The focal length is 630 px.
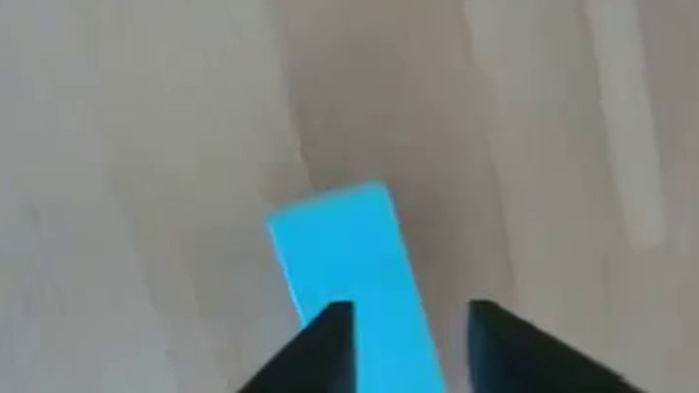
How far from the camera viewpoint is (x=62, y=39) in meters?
0.146

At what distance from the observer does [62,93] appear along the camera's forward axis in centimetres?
14.7

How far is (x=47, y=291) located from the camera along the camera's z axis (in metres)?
0.152

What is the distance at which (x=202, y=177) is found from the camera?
0.498ft

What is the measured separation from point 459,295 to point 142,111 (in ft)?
0.297

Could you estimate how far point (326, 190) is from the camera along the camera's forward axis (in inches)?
6.09

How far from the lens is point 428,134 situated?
0.155 m

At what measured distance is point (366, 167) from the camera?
15.5 cm

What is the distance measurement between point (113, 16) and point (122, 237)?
5.2 centimetres

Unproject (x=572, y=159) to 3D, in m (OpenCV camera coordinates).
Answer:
(0.056, -0.009, 0.159)

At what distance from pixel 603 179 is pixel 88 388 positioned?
141mm

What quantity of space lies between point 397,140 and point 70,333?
0.309 feet

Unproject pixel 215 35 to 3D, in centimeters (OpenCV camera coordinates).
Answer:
(-3.1, -3.7, 14.9)

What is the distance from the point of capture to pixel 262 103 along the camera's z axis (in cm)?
15.1

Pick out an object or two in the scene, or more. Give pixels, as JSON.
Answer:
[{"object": "bright blue block", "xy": [361, 302]}]
